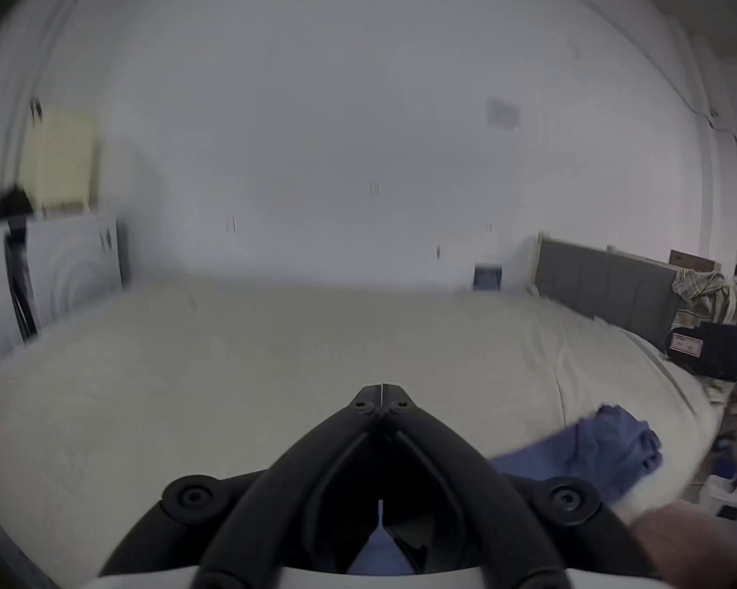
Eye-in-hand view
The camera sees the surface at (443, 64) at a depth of 988 millimeters.
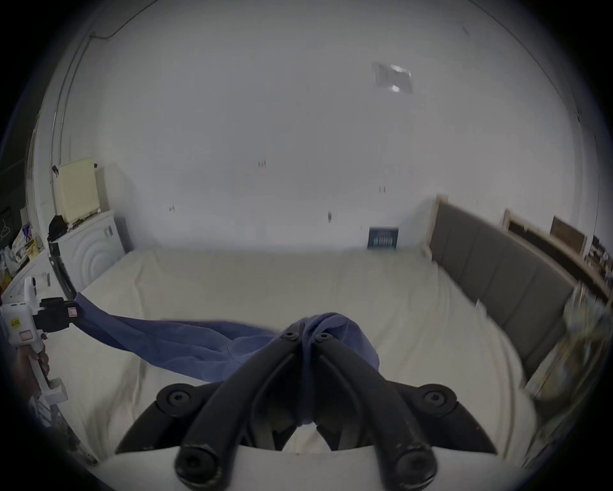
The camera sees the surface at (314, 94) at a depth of 673 millimeters.
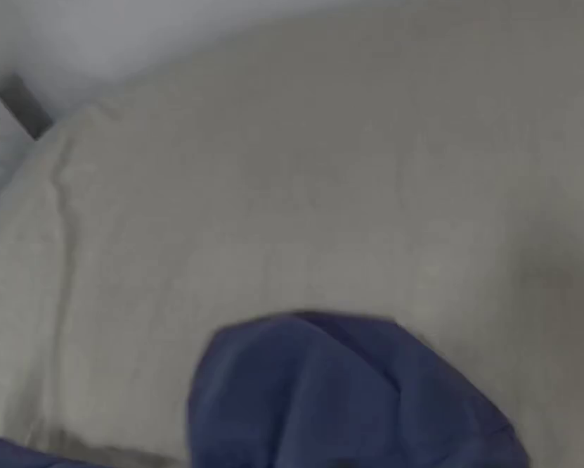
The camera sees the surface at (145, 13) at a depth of 945 millimeters.
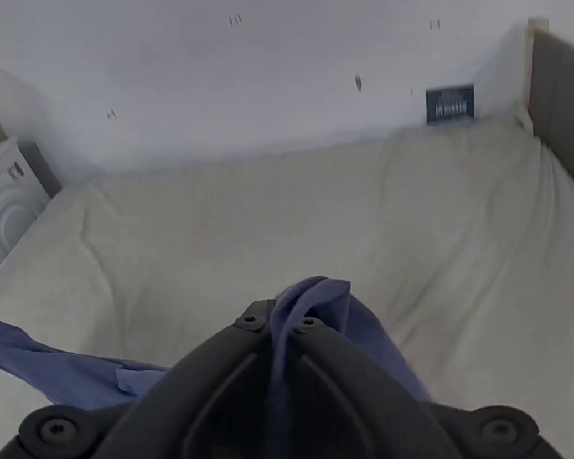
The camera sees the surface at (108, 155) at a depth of 1244 millimeters.
